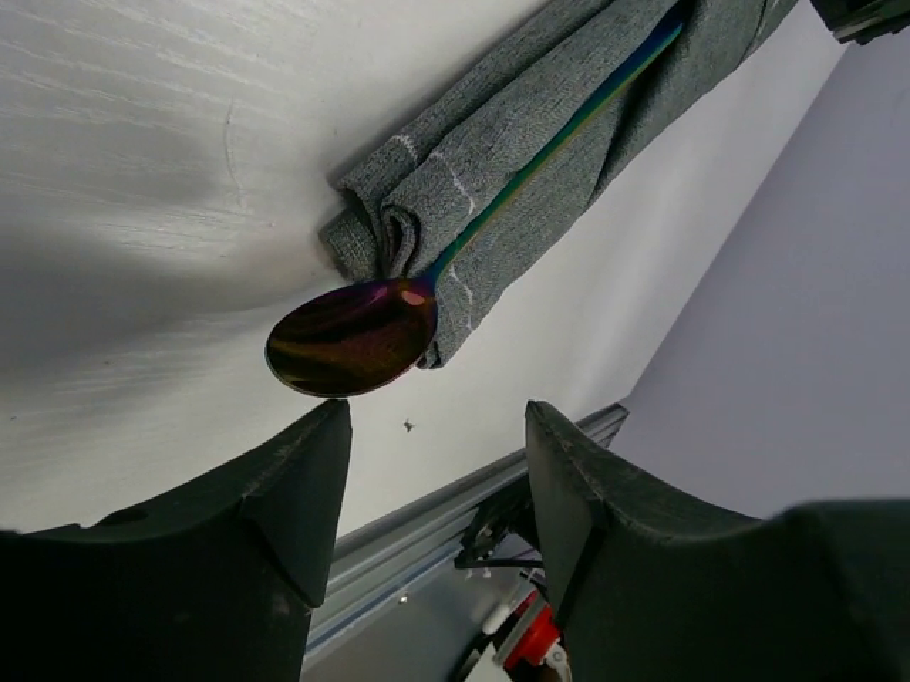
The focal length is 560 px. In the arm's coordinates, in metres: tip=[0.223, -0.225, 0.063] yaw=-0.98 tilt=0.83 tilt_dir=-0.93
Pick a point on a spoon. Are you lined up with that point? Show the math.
Spoon: at (349, 341)
Where the gripper would land, going straight down: (309, 311)
Gap right in the picture ≈ -0.006 m (measured in the arm's xy plane; from this camera angle, the point appears right of the landing spot)
Gap up in the picture ≈ 0.014 m (measured in the arm's xy plane; from this camera angle, the point appears below the landing spot)
Picture right, in the arm's axes = (cos(yaw), sin(yaw)) = (cos(-0.98), sin(-0.98)) = (0.557, -0.830)
Picture up, in the arm's axes = (-sin(yaw), cos(yaw)) = (0.830, 0.557)
Move = gap right * picture right + gap up * picture up = -0.006 * (0.557, -0.830) + 0.014 * (0.830, 0.557) = (0.008, 0.013) m
New position = tip + move = (0.223, -0.225) + (0.008, 0.013) = (0.231, -0.212) m
Length of the move = sqrt(0.008^2 + 0.013^2) = 0.015 m
Lined up (within 0.02 m)? 0.015 < 0.02, so yes
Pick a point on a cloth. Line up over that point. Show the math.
Cloth: at (418, 191)
Where the gripper would land, going straight down: (309, 311)
Gap right in the picture ≈ 0.032 m
Gap up in the picture ≈ 0.037 m
Picture right, in the arm's axes = (cos(yaw), sin(yaw)) = (cos(-0.98), sin(-0.98)) = (0.557, -0.830)
Picture up, in the arm's axes = (-sin(yaw), cos(yaw)) = (0.830, 0.557)
Move = gap right * picture right + gap up * picture up = 0.032 * (0.557, -0.830) + 0.037 * (0.830, 0.557) = (0.049, -0.006) m
New position = tip + move = (0.223, -0.225) + (0.049, -0.006) = (0.272, -0.231) m
Length of the move = sqrt(0.049^2 + (-0.006)^2) = 0.049 m
Lined up before moving (within 0.02 m)? 0.049 >= 0.02, so no
